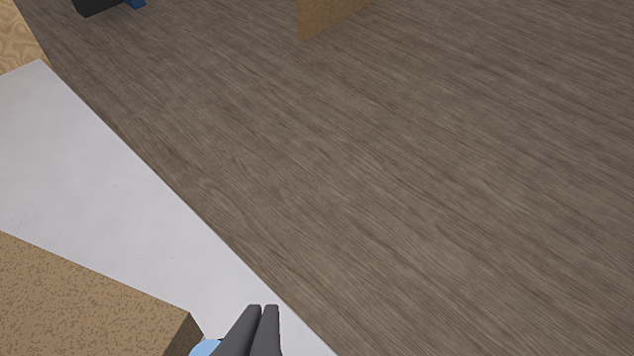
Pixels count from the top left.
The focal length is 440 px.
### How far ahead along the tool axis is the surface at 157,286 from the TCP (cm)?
37.7 cm

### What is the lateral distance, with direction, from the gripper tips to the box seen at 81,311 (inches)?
left by 8.3 in

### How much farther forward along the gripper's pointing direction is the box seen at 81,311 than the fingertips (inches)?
11.6 in

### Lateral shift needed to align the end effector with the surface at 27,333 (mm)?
left by 255 mm

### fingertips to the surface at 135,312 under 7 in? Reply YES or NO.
NO

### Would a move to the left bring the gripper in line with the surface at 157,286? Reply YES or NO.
YES

